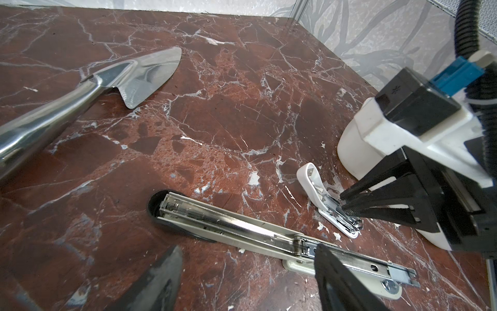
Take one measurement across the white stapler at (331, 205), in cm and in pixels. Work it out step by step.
Actual size ≈ 11.9 cm
Endpoints: (299, 168), (357, 236)
Size in the image = √((357 − 299)² + (236 − 168)²) = 89 px
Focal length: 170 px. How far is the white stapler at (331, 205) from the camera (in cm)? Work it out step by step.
Depth = focal length × actual size ÷ size in the image = 170 × 11.9 ÷ 89 = 22.7 cm
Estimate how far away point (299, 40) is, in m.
0.544
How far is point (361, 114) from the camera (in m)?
0.140
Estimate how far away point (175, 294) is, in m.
0.086
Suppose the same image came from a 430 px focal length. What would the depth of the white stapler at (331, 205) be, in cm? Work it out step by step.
Depth = focal length × actual size ÷ size in the image = 430 × 11.9 ÷ 89 = 57.5 cm
